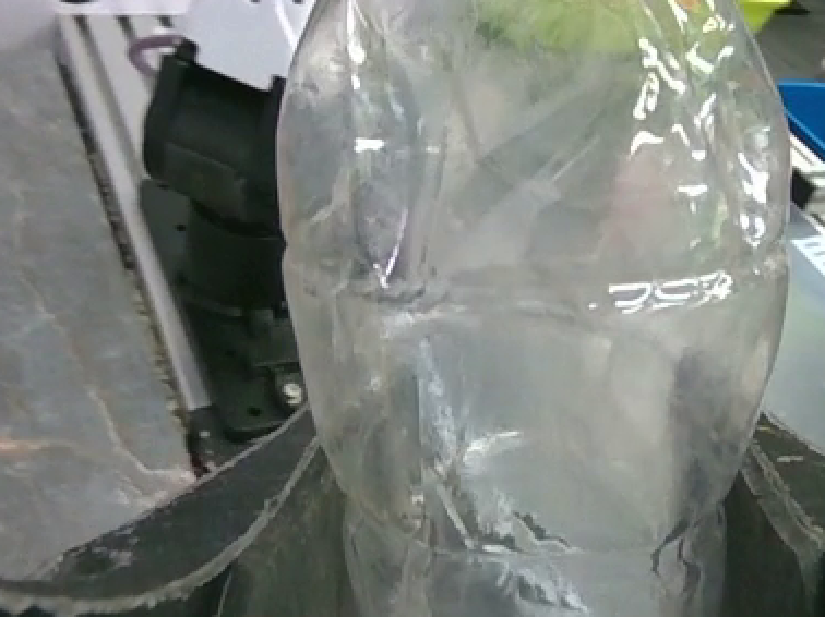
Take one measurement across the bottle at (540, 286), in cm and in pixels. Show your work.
Real size ≈ 5.0 cm
Endpoints: (290, 300), (784, 274)
Size in the image = √((784 − 290)² + (300 − 274)²) = 495 px
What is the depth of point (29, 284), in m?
0.487
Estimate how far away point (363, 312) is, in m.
0.089
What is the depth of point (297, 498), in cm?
8.9
